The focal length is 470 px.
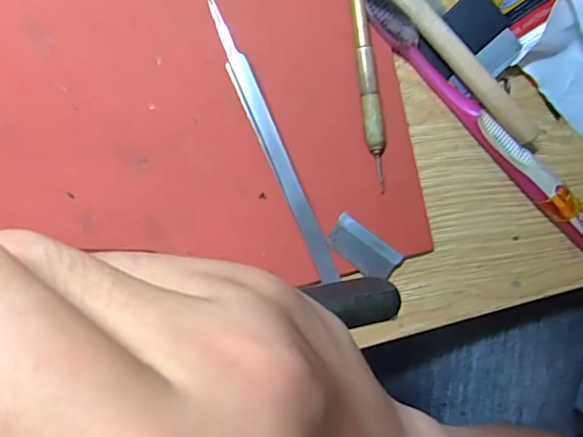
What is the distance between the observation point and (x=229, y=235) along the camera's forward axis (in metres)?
0.231

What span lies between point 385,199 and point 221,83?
10.1 centimetres

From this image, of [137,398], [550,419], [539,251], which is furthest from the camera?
[550,419]

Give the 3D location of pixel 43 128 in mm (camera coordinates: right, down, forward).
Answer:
(-113, -41, 213)

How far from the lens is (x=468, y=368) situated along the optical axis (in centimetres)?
34.4

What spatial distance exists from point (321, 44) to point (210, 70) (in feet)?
0.182

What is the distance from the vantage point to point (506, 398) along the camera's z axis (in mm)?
337

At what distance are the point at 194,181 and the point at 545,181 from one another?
0.179m

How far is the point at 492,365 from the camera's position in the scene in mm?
338

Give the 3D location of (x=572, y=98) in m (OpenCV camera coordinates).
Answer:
(0.151, -0.065, 0.253)

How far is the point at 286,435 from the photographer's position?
0.222ft

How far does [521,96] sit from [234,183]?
0.164 m

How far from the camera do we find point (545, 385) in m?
0.335

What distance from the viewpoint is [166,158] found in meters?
0.225

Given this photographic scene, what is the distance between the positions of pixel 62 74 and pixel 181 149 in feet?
0.203

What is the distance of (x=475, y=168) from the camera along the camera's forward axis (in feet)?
0.844

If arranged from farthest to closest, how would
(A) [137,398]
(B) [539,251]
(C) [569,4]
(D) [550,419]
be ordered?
1. (D) [550,419]
2. (B) [539,251]
3. (C) [569,4]
4. (A) [137,398]

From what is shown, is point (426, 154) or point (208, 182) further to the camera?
point (426, 154)

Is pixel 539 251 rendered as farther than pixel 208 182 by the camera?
Yes

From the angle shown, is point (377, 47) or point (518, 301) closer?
point (377, 47)

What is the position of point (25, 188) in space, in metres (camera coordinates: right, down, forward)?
(-0.120, -0.014, 0.213)

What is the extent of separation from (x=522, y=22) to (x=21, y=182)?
0.253 meters

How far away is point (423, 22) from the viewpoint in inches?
9.06
